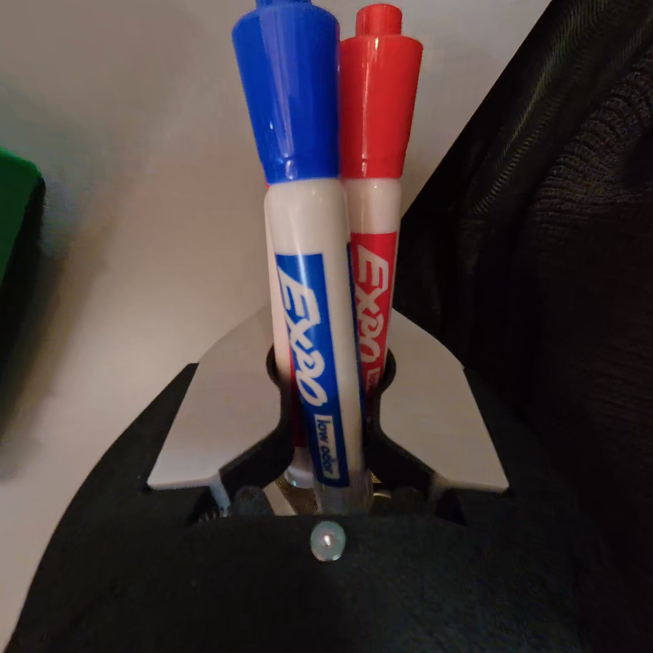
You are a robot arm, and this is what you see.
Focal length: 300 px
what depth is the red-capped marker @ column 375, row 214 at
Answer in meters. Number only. 0.069
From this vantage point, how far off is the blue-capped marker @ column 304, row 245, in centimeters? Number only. 5.9
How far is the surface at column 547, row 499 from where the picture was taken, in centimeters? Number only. 5.8
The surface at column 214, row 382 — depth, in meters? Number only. 0.088
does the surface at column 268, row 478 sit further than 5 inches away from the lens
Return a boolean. False
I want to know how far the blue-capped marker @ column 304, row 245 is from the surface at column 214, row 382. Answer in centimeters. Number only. 5.1
